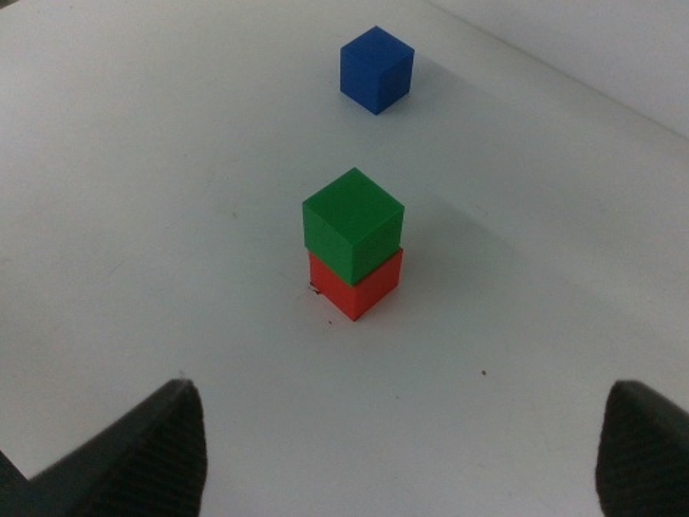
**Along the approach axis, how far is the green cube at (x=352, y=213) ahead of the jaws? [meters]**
0.315 meters or so.

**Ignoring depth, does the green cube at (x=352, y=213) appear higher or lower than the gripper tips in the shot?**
In the shot, the green cube at (x=352, y=213) appears higher than the gripper tips.

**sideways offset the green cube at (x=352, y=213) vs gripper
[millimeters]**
From here, 17 millimeters to the left.

